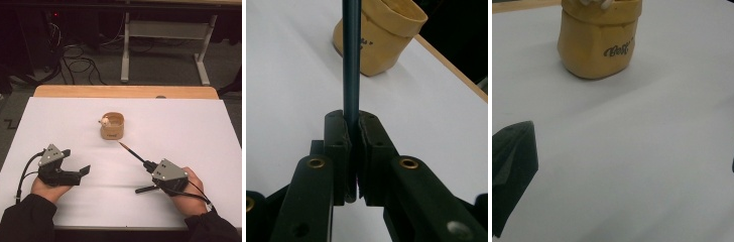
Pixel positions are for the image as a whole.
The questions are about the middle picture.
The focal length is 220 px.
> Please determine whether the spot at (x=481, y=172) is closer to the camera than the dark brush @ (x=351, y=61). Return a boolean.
false
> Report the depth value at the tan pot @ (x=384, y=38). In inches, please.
9.1 inches
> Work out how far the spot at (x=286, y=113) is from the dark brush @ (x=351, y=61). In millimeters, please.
111 millimeters
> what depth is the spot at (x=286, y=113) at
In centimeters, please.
17.3 centimeters
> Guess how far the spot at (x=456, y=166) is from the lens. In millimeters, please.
243 millimeters
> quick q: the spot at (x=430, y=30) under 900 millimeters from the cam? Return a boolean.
false
